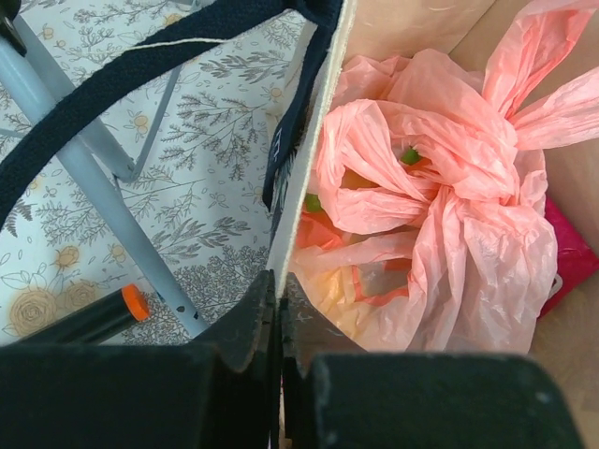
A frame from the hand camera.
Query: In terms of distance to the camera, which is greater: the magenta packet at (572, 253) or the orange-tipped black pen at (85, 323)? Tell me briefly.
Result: That would be the orange-tipped black pen.
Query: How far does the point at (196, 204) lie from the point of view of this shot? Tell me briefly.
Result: 37.9 centimeters.
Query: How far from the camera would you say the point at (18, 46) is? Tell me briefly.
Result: I'd say 14.6 centimeters.
